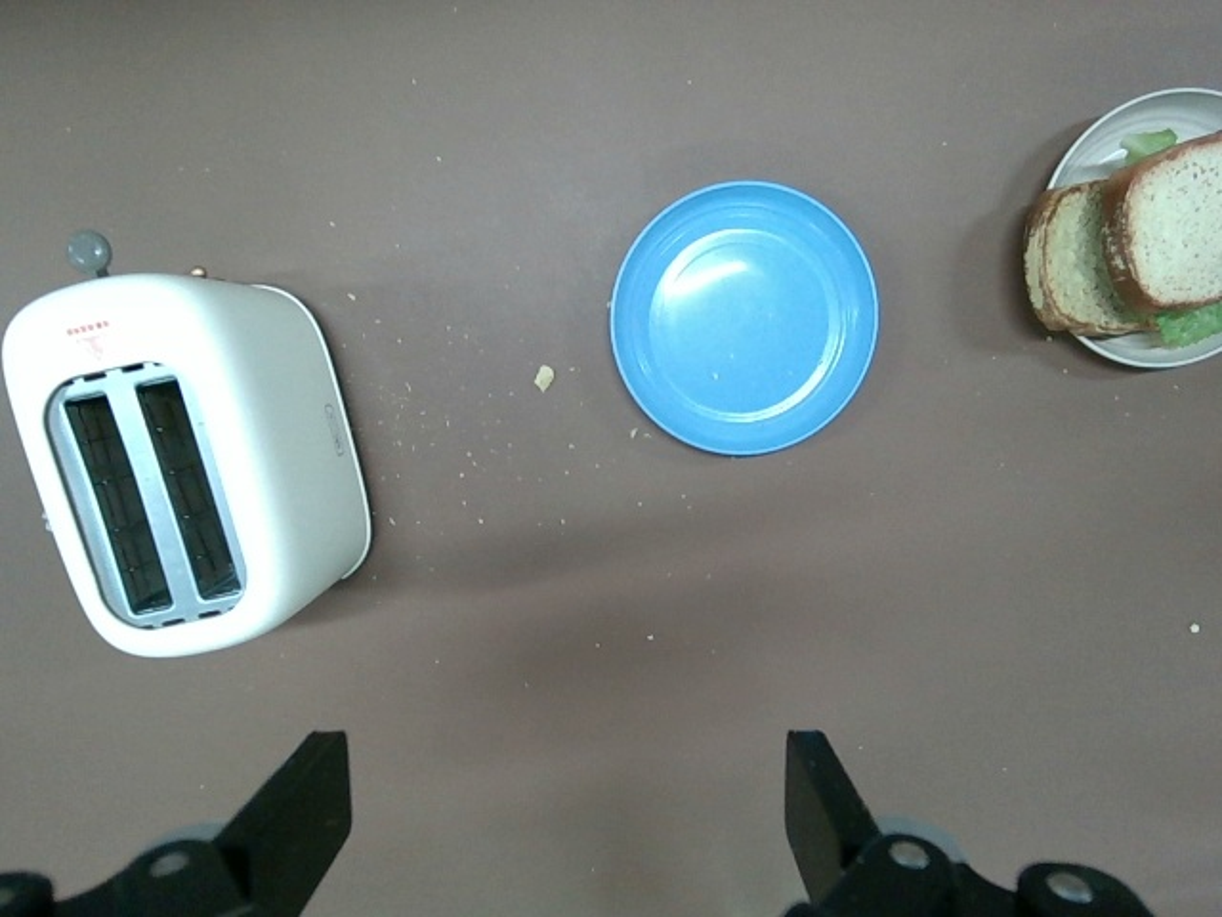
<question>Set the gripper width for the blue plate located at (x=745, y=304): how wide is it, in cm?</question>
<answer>19.7 centimetres</answer>
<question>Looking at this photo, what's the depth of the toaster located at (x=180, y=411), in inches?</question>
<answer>16.9 inches</answer>
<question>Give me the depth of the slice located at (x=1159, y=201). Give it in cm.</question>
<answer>47.9 centimetres</answer>
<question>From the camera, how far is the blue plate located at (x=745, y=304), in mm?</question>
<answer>556 millimetres</answer>
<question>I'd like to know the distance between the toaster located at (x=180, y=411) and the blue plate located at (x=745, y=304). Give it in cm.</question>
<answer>38.4 centimetres</answer>
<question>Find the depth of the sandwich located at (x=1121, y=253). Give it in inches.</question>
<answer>19.2 inches</answer>
